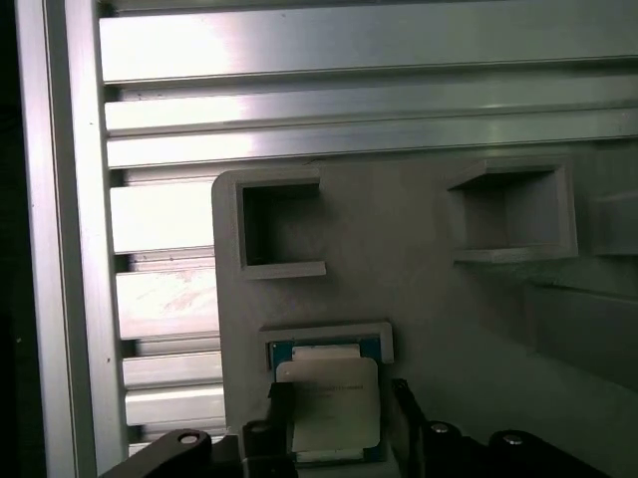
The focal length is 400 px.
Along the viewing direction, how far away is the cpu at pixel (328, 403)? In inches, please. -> 6.4 inches
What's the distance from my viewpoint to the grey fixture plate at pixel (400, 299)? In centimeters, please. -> 18.1 centimeters
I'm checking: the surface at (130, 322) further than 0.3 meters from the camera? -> no
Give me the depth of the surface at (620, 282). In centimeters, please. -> 18.7 centimeters
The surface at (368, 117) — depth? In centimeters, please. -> 18.9 centimeters
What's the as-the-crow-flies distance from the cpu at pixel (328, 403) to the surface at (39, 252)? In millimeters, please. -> 148 millimeters
